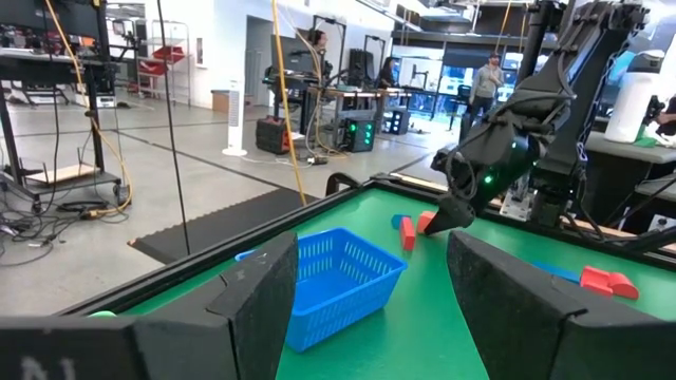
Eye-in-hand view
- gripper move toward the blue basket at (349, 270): Left 0.1 cm, down 18.0 cm and forward 27.1 cm
